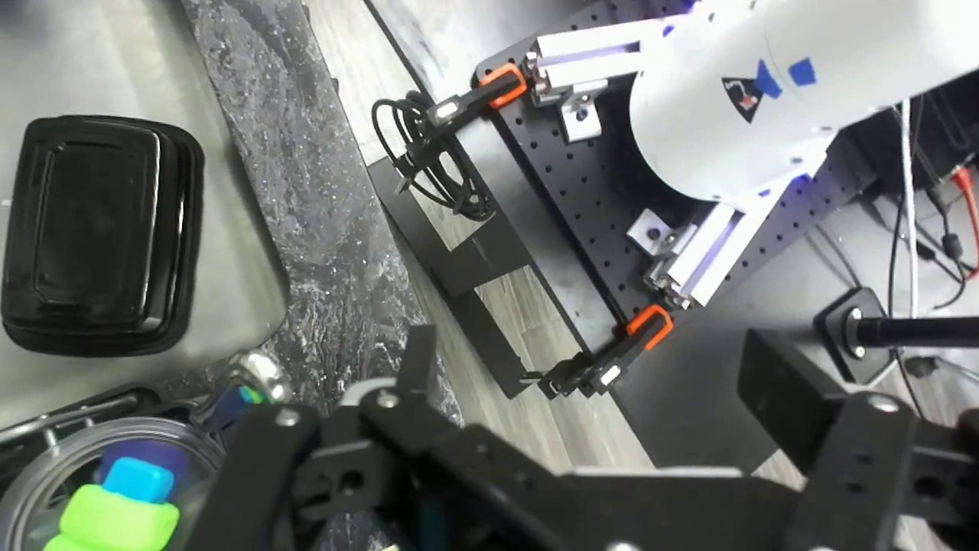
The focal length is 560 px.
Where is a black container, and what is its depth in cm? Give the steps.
Location: (103, 232)
Opposite edges: (89, 356), (117, 118)
Size in pixels = sqrt((117 - 89)^2 + (356 - 118)^2) = 240 px
True size: about 21.8 cm
Distance = focal length * true size / size in pixels = 560 * 21.8 / 240 = 50.9 cm
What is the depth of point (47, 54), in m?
0.542
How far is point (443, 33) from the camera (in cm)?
52.1
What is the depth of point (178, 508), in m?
0.232
